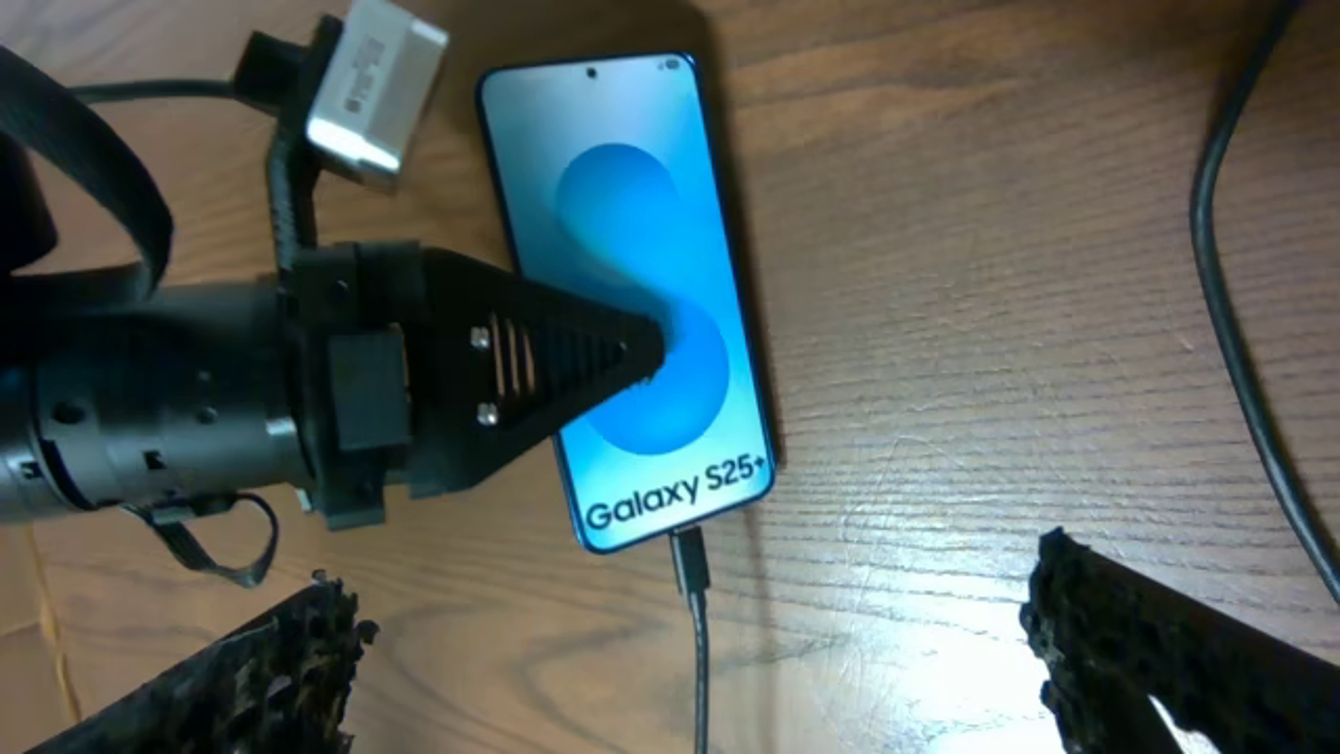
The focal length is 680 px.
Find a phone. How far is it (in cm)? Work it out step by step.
Position in the image: (593, 122)
Edge pixels: (581, 61), (678, 526)
Apparent size = √((678 - 581)² + (526 - 61)²) = 475 px
Real size ≈ 15.6 cm
Distance from the camera = focal length · real size / apparent size = 680 · 15.6 / 475 = 22.3 cm
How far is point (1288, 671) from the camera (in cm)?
6.3
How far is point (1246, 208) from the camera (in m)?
0.174
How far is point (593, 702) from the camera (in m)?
0.326
